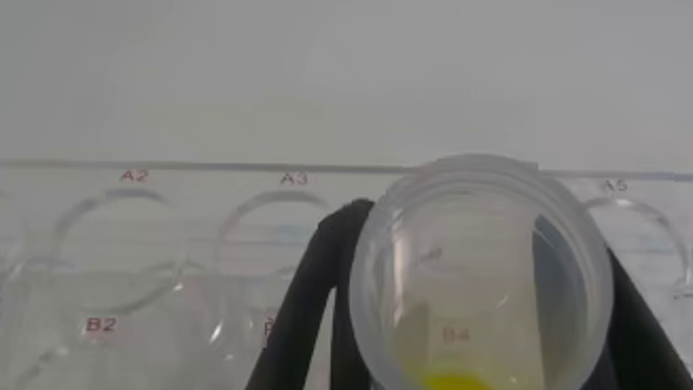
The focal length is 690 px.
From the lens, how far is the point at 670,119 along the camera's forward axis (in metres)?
0.25

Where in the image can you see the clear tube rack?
(43, 371)

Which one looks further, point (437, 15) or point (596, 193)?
point (437, 15)

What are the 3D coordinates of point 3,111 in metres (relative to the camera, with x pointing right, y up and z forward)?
(-0.131, 0.031, 0.277)

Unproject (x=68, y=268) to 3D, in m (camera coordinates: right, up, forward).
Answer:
(-0.092, -0.025, 0.236)

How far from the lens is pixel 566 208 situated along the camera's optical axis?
0.10 m

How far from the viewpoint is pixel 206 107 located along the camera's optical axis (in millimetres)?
273

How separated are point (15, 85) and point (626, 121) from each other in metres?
0.24

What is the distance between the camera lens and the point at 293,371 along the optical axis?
0.09 meters

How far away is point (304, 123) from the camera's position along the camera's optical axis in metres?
0.27

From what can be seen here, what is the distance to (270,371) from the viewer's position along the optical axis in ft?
0.30

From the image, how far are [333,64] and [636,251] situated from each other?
137 millimetres

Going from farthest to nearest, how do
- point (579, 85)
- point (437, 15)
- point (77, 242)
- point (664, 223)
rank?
point (437, 15), point (579, 85), point (77, 242), point (664, 223)

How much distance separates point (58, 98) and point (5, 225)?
57 millimetres

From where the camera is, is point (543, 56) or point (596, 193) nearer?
point (596, 193)

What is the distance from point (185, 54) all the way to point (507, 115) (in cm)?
13.1

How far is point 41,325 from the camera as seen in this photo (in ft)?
0.73

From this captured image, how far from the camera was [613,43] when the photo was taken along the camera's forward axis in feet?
0.91
